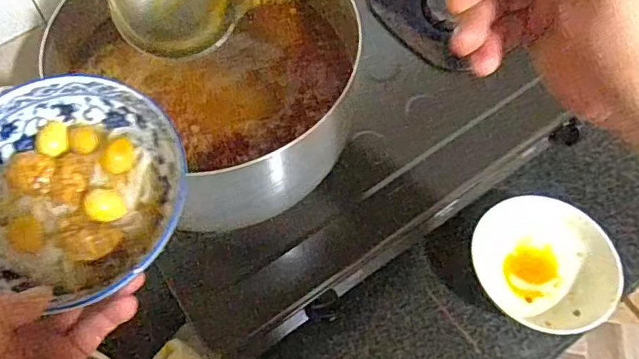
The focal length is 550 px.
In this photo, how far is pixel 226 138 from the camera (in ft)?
1.887

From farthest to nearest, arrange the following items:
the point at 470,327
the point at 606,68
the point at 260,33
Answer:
the point at 470,327, the point at 260,33, the point at 606,68

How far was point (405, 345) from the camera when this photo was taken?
715 mm

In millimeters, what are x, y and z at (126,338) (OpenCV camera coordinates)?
(-234, 193, 655)

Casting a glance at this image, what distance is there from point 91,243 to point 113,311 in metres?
0.047

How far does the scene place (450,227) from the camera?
2.530 ft

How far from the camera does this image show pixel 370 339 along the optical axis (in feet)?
2.331

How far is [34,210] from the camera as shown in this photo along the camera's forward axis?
0.374 meters

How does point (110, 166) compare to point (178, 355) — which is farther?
point (178, 355)

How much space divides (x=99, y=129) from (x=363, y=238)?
1.275 feet

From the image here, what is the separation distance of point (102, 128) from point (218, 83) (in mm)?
213

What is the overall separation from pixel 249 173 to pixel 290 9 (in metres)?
0.209

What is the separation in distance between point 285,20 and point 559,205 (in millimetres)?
419

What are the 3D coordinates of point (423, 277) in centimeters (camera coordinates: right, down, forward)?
(13.4, 12.9, 75.3)

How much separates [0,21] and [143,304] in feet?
1.261

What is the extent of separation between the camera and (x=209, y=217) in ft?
2.066

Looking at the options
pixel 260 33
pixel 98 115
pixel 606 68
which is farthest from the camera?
pixel 260 33

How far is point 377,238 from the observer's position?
711mm

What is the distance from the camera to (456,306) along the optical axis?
741 mm

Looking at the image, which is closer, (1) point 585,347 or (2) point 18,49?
(2) point 18,49

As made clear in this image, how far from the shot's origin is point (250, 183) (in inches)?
24.86

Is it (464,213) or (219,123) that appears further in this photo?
(464,213)

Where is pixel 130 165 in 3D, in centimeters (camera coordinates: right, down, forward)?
(-14.0, -1.0, 39.6)
